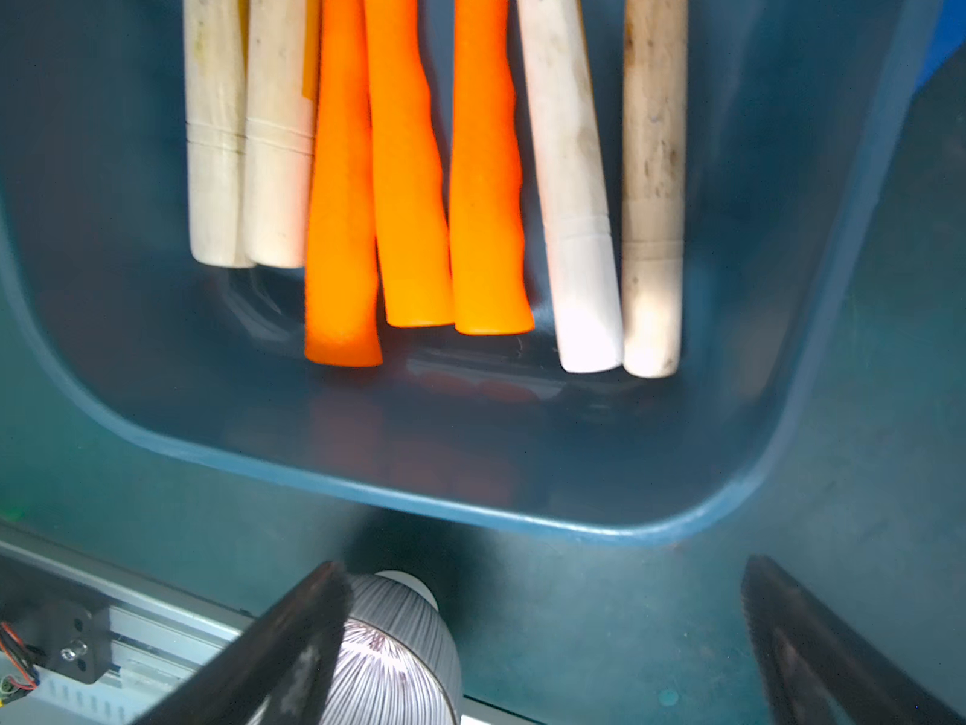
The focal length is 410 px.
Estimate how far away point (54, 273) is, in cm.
13.5
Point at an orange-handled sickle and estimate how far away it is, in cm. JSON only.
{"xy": [493, 310], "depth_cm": 16.3}
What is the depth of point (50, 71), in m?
0.127
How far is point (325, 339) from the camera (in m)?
0.173
